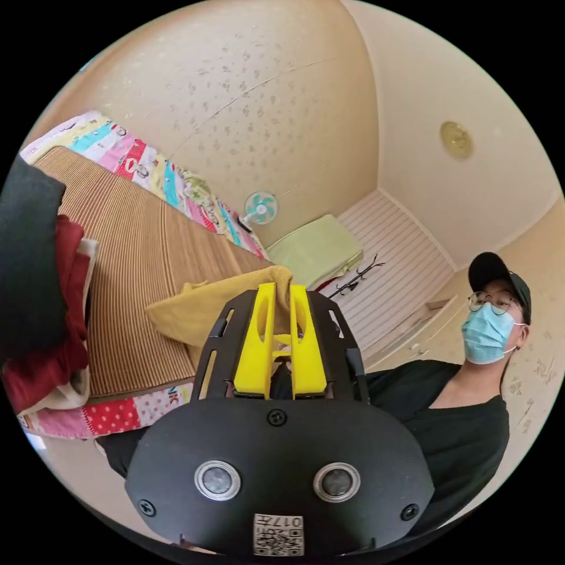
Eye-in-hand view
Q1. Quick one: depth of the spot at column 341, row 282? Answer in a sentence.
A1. The z-distance from the camera to the spot at column 341, row 282 is 8 feet.

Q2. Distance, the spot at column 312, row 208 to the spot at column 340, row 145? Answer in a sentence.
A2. From the spot at column 312, row 208 to the spot at column 340, row 145 it is 3 feet.

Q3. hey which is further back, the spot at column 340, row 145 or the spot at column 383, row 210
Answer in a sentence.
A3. Checking the spot at column 340, row 145 against the spot at column 383, row 210, the farther from the camera turns out to be the spot at column 383, row 210.

